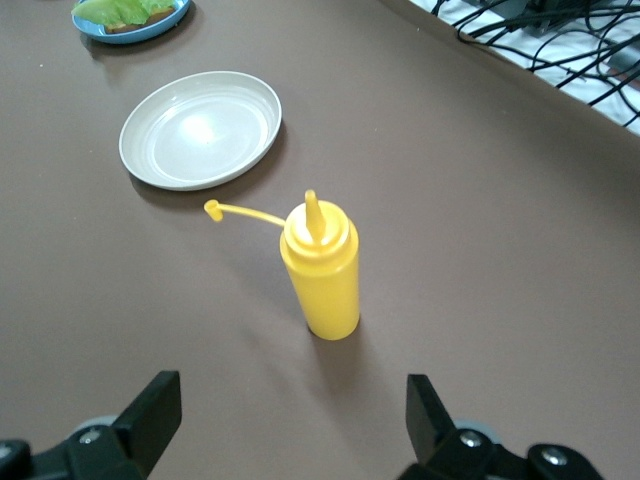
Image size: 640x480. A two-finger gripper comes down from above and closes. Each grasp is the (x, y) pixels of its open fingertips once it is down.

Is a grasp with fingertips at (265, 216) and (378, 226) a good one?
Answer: Yes

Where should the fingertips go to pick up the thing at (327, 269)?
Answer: [[267, 245], [368, 225]]

